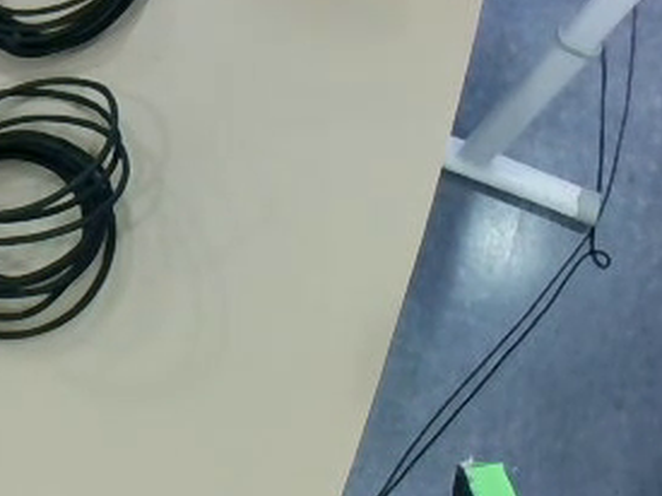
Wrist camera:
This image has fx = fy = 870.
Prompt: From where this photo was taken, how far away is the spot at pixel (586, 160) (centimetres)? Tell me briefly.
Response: 161.9 cm.

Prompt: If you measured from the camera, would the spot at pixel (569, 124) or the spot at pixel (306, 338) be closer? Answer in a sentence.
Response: The spot at pixel (306, 338) is closer to the camera.

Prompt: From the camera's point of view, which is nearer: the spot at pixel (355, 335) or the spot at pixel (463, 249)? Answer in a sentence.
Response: The spot at pixel (355, 335) is in front.

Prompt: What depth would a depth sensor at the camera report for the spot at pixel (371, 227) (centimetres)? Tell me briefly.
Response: Around 51.3 cm.

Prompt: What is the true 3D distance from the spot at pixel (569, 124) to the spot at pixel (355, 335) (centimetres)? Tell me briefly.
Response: Looks like 126.1 cm.

